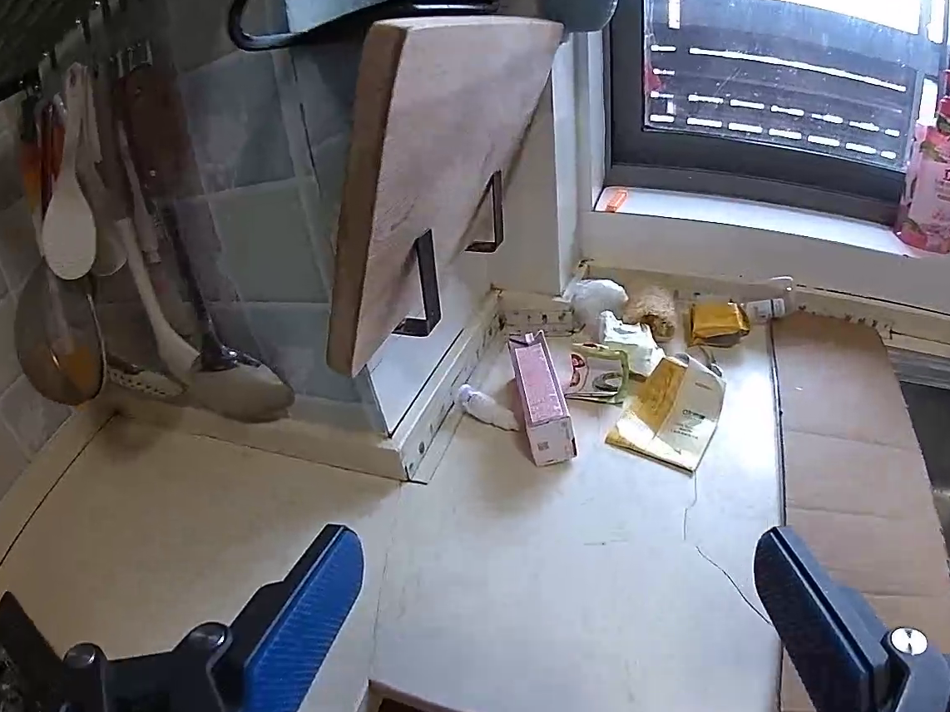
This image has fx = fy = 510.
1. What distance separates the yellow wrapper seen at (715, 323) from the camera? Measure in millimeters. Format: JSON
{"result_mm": 577}
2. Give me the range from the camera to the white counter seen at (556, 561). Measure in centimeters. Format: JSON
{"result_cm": 38}
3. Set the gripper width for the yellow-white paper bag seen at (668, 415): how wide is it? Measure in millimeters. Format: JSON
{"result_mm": 87}
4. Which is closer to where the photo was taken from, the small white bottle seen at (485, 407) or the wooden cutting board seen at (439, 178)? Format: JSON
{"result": "wooden cutting board"}
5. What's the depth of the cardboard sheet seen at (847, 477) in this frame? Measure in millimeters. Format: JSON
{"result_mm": 418}
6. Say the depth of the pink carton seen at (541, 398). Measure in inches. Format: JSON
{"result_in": 18}
